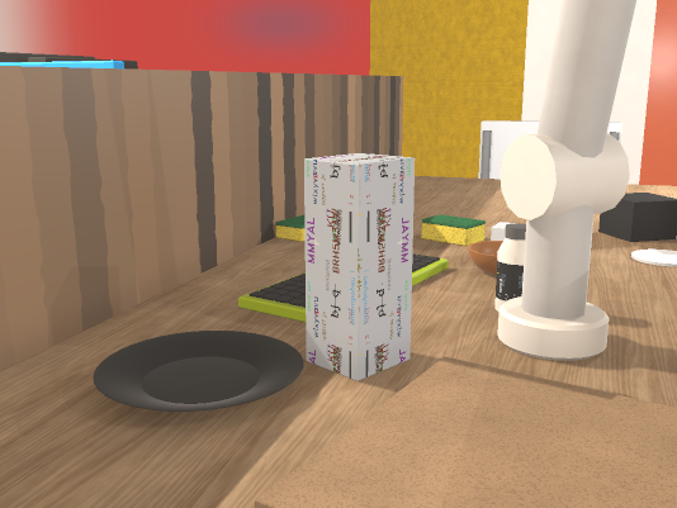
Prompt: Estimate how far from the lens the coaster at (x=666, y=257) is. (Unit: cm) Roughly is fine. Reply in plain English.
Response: About 105 cm.

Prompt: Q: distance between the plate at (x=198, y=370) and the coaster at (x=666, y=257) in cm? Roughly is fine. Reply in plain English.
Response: 74 cm or so.

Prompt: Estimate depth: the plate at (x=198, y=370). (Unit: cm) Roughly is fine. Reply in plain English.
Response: I'd say 64 cm.

